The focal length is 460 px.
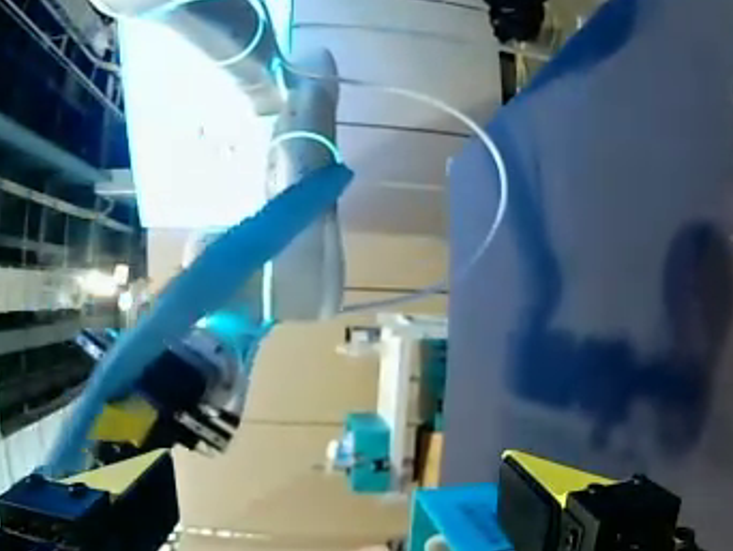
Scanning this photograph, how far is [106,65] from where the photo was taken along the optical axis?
5.204m

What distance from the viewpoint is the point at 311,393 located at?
2.319m

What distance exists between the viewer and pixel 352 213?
87.20 inches

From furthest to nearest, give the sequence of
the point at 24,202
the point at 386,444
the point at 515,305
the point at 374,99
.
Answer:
the point at 24,202, the point at 374,99, the point at 386,444, the point at 515,305

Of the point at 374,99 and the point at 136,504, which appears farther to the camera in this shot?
the point at 374,99

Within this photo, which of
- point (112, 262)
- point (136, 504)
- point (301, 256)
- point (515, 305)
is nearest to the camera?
point (136, 504)

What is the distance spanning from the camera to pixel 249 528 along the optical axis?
241.3 centimetres

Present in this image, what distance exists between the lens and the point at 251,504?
2.390 m

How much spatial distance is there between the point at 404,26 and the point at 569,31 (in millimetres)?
868

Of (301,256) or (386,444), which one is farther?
(386,444)

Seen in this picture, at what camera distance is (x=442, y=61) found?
214.8cm

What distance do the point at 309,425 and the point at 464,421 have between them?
1.648m

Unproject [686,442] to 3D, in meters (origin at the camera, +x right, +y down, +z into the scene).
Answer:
(0.280, 0.141, 0.301)

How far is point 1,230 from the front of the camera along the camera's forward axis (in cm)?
401.2

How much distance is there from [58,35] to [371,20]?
499.1 cm

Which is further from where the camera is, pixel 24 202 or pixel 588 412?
pixel 24 202

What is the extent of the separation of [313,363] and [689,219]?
2107 mm

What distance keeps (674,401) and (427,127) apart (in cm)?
204.6

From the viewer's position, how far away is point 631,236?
41.2cm

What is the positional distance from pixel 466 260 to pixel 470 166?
0.196 metres

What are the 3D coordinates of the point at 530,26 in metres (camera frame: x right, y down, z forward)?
(0.850, -1.264, 1.957)

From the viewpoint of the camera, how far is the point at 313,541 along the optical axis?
8.109ft

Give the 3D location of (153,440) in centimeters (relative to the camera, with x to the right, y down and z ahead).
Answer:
(-14.7, 11.5, 27.5)
